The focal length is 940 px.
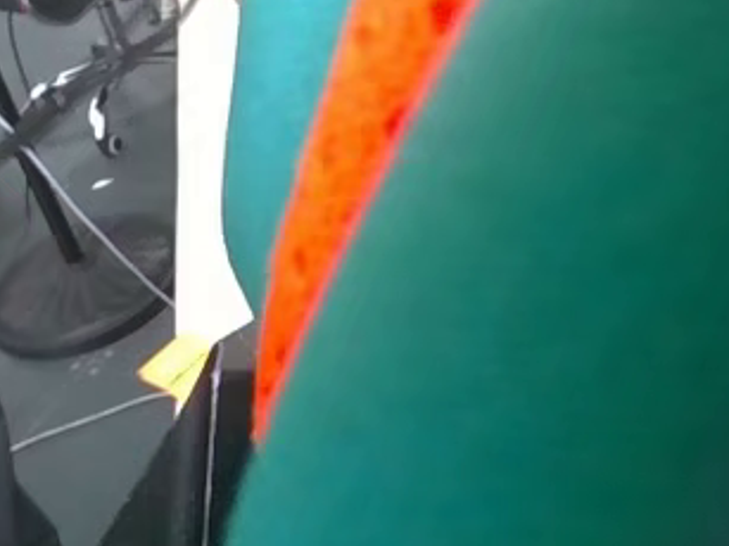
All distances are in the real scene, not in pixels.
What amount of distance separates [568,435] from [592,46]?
2.0 cm

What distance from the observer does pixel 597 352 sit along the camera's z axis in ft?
0.16

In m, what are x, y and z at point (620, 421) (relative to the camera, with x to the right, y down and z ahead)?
(0.013, 0.008, 0.050)

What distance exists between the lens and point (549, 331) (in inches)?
1.99

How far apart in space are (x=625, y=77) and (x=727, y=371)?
1.6 centimetres

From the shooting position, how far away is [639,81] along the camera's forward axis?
0.05 metres

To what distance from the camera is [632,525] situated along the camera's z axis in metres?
0.05

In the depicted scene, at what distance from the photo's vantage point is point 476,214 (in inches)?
2.05

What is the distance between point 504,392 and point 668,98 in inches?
0.68

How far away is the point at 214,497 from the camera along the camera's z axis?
71 millimetres

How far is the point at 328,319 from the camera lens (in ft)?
0.19

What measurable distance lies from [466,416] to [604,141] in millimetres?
16

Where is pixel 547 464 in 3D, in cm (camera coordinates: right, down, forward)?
(1.0, 1.0, 5.1)

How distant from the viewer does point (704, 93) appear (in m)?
0.05

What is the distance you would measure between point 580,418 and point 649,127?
15 mm

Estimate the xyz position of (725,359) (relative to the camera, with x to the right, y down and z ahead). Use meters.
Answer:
(0.018, 0.004, 0.050)

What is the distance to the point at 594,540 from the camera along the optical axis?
0.05 m

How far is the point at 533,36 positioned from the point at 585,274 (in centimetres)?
1.3
